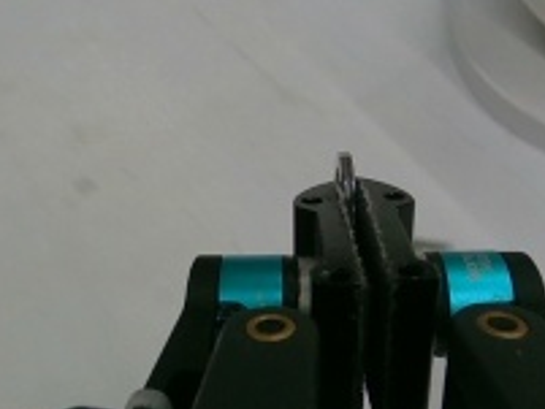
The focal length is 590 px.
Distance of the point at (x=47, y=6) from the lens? ~0.356 m
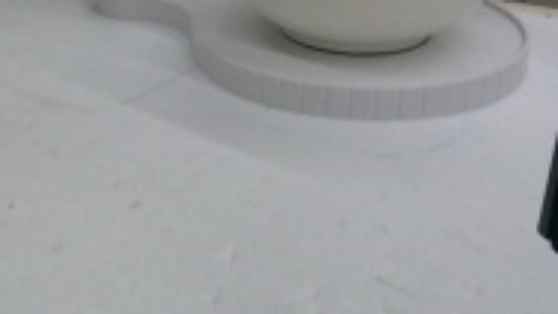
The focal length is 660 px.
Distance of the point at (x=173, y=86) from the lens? ~0.311 m
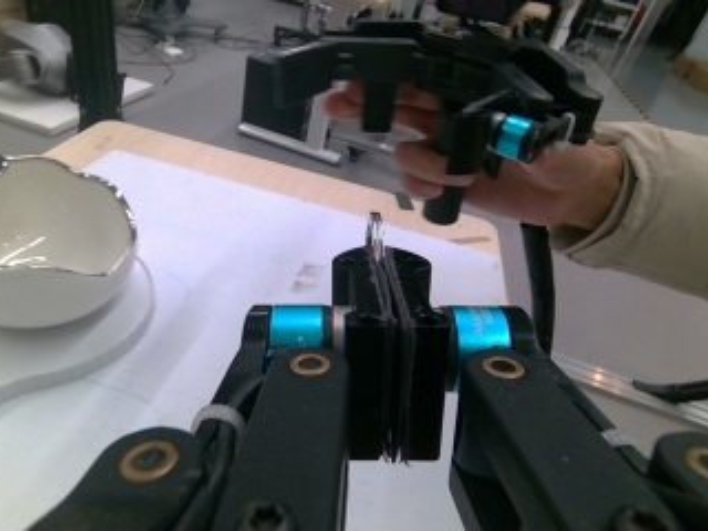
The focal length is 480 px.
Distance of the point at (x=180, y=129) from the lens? ~2.176 m
